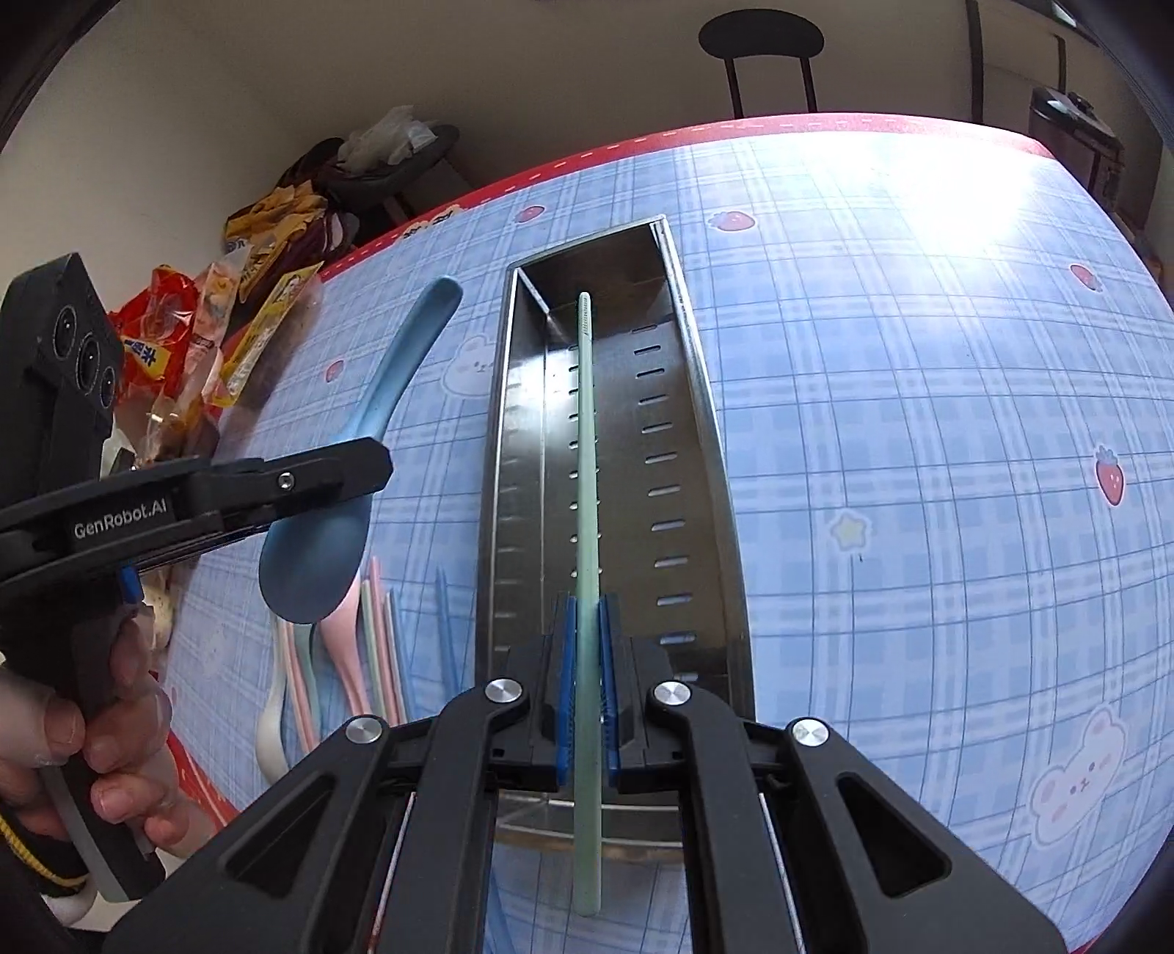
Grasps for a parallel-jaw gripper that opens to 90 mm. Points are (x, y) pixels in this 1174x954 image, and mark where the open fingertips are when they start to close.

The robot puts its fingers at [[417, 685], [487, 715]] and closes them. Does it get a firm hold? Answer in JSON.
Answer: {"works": false, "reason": "misses"}

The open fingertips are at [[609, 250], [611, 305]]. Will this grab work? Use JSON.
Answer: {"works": true}

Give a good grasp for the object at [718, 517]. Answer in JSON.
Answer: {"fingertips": [[652, 407], [752, 358]]}

